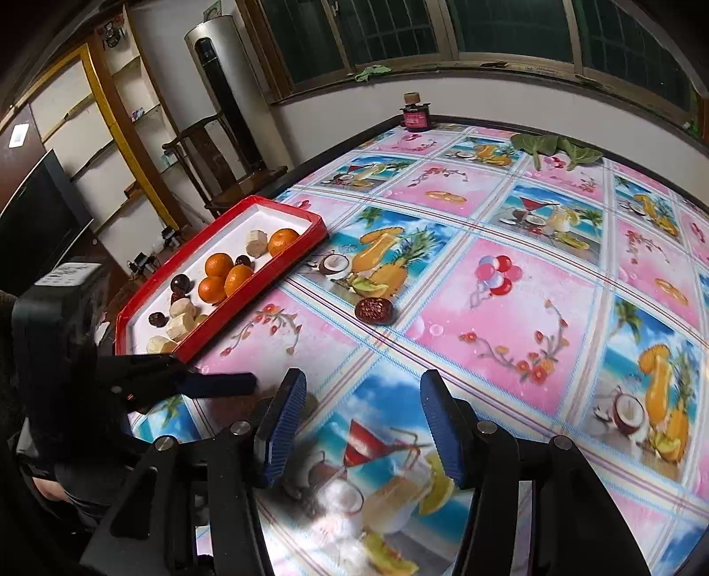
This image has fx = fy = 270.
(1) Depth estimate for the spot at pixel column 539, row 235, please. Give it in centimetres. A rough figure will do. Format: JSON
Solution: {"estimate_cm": 22}
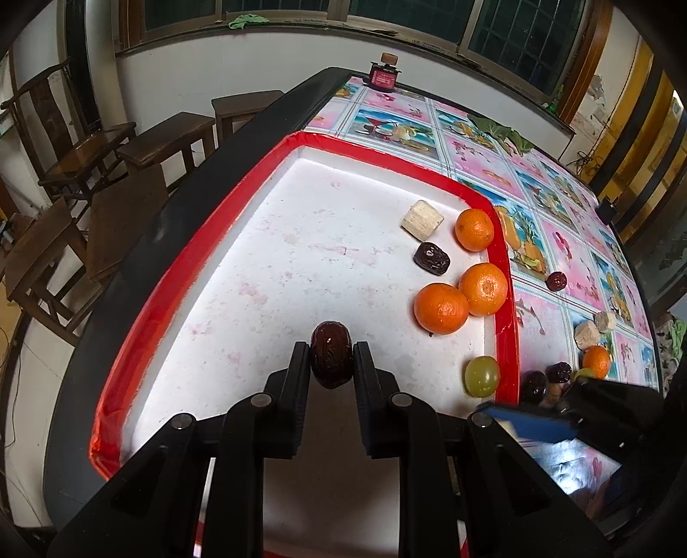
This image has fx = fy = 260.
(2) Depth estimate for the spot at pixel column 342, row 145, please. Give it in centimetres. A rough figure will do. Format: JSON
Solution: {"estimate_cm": 22}
